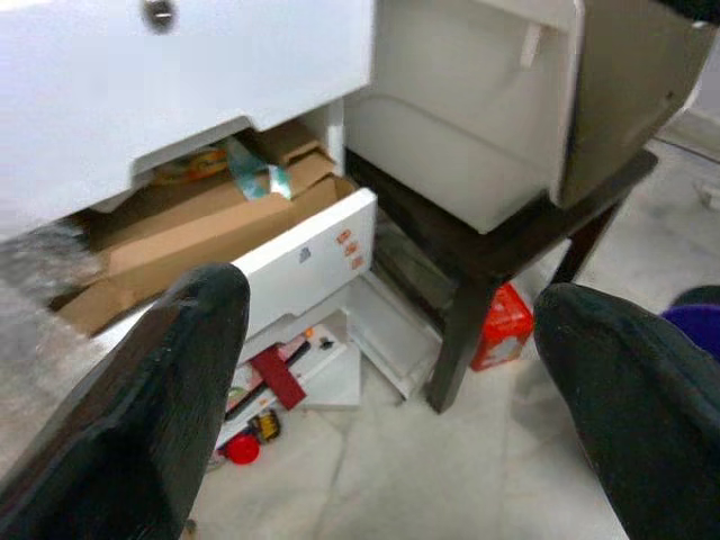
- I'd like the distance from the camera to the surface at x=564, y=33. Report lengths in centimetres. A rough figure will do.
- 36 centimetres
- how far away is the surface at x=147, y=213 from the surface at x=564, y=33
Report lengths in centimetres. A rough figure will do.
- 43 centimetres
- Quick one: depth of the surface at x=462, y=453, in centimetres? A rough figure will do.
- 83 centimetres
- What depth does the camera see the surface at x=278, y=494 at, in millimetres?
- 778 millimetres
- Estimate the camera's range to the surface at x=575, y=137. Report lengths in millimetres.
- 403 millimetres
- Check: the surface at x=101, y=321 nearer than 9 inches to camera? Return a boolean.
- False
